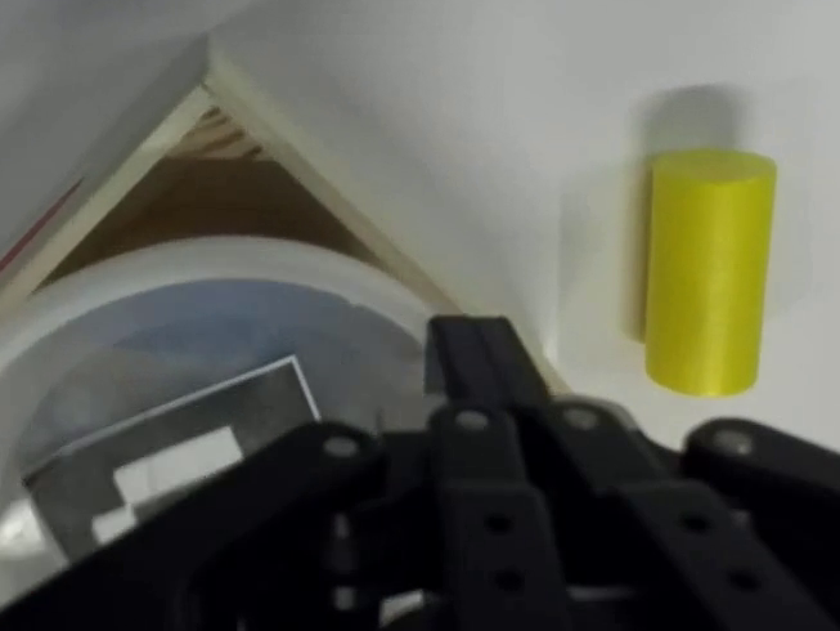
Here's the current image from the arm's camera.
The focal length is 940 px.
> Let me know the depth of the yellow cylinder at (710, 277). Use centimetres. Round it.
approx. 24 cm
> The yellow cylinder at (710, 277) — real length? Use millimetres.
approx. 66 mm
